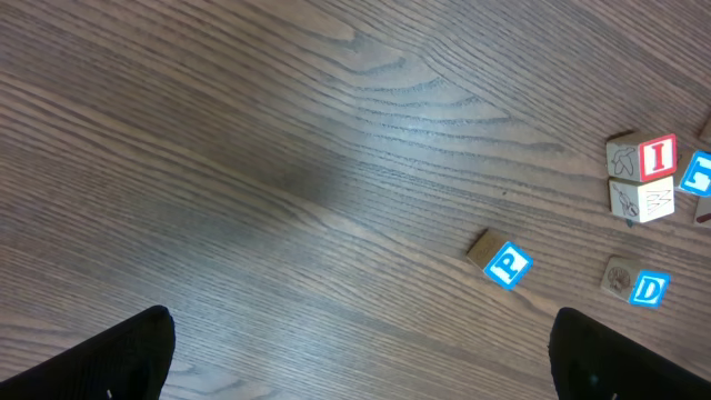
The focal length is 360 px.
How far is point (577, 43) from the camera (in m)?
0.270
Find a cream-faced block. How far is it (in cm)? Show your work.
Pixel: (640, 200)
Edges: (641, 184), (642, 223)
Apparent size = √((642 − 641)² + (223 − 184)²) = 39 px
Real size ≈ 3.1 cm
Distance from the camera = focal length × real size / apparent size = 360 × 3.1 / 39 = 28.6 cm
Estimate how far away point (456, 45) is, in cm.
25.8
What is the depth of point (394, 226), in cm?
28.3
